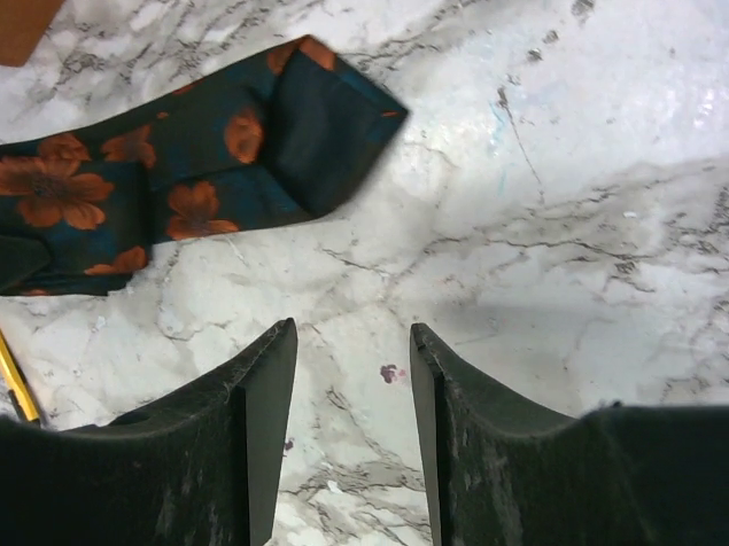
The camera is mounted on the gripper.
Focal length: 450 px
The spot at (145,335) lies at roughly 10.8 inches from the camera.
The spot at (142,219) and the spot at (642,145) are 8.9 inches apart.
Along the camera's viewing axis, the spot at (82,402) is 12.6 inches out.
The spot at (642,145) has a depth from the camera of 5.6 inches.
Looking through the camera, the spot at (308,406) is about 9.0 inches away.
